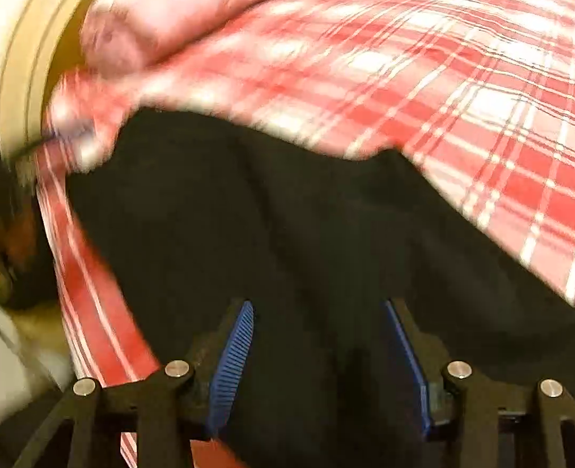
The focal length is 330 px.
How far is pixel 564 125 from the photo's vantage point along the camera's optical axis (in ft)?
0.689

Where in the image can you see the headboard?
(45, 14)

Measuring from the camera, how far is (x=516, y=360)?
13.5cm

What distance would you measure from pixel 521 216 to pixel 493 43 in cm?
30.2

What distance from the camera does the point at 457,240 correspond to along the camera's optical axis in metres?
0.189

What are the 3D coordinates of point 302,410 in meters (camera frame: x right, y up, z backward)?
(0.006, -0.096, -0.158)

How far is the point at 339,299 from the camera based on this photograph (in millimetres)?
188

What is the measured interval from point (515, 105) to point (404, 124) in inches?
4.78

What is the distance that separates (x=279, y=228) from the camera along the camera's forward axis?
0.232 metres

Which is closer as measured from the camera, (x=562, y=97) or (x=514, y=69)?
(x=562, y=97)

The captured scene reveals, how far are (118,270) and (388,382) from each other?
0.772 ft

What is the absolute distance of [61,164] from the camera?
446 millimetres

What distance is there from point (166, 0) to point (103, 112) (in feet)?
0.818

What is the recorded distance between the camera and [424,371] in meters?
0.076

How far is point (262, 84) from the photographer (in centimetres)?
37.6

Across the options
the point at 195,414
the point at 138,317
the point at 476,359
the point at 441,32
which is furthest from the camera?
the point at 441,32

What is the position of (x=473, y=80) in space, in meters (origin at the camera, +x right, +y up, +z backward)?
(0.197, 0.164, -0.279)

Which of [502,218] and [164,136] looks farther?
[164,136]
